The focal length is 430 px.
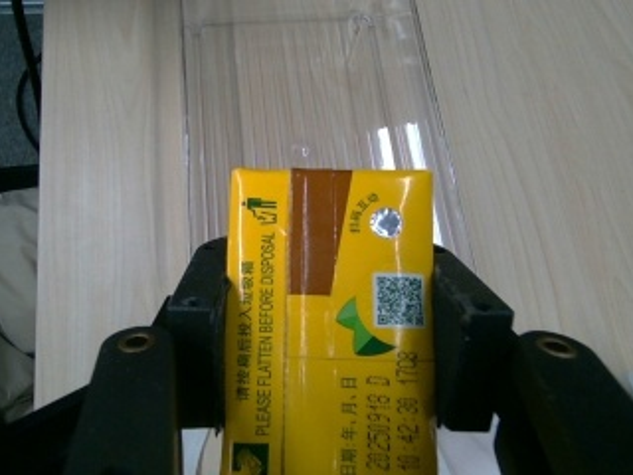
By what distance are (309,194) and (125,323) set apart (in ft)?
0.82

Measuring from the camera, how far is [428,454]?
3.02 inches

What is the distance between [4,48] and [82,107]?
3.230ft

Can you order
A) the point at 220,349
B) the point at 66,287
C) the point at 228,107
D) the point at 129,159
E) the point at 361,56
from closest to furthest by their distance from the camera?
1. the point at 220,349
2. the point at 66,287
3. the point at 129,159
4. the point at 228,107
5. the point at 361,56

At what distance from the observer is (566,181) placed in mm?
361

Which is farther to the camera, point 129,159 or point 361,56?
point 361,56

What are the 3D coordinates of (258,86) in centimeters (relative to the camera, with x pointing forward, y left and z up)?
(34.9, 4.8, 12.4)

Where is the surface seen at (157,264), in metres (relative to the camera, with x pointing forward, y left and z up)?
(0.298, 0.114, -0.019)

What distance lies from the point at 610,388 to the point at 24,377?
0.44 m

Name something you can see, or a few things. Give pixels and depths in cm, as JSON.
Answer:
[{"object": "carton", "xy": [329, 327], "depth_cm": 7.7}, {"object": "tray", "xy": [303, 97], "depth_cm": 35.1}]

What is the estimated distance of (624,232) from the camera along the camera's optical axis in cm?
35.4

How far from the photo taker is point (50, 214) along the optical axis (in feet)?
0.97

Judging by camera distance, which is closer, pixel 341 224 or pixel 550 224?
pixel 341 224

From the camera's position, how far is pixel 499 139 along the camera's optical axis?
364 millimetres

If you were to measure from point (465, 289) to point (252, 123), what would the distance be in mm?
292

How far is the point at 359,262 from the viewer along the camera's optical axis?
0.256 ft

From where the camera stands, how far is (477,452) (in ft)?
0.90

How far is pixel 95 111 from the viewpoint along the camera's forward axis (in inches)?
12.73
